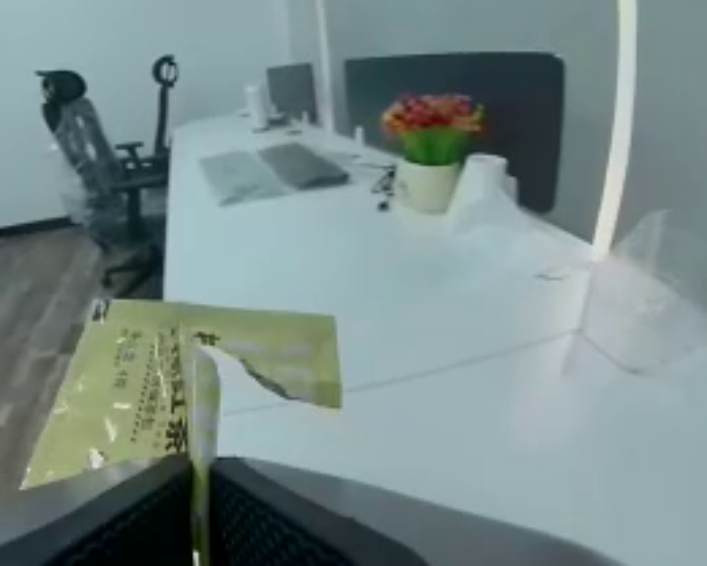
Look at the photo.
distance camera the flat yellow foil packet at (148,382)
Report lengths in millimetres. Leave out the unit.
Answer: 117
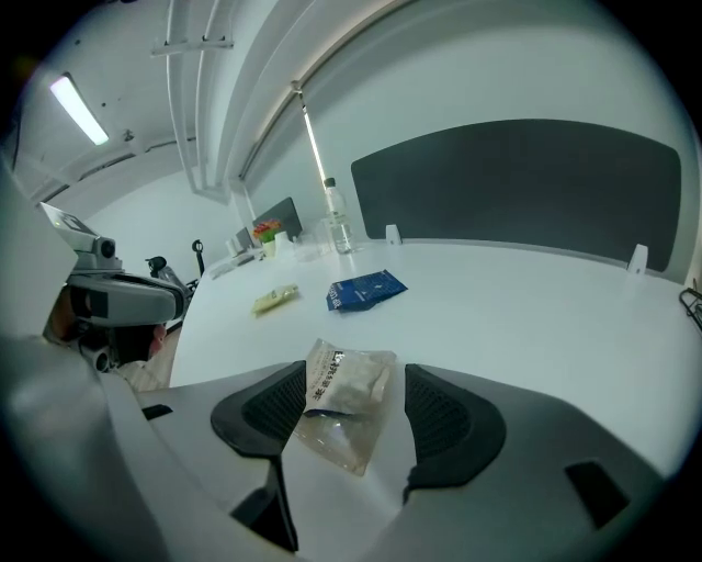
distance camera the yellow packet at (274,299)
Report lengths in millimetres. Leave out the unit.
Answer: 307
